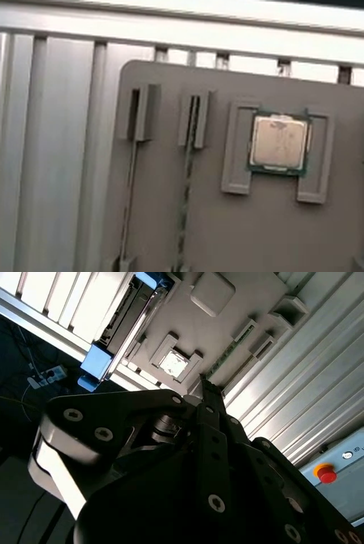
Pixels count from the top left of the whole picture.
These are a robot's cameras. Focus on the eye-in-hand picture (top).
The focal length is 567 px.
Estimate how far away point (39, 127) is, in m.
0.36
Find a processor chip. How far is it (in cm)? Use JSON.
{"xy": [278, 141], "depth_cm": 34.5}
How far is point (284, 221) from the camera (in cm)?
35.8
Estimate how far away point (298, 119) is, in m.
0.35
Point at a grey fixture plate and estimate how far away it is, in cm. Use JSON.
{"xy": [223, 257], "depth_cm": 35.9}
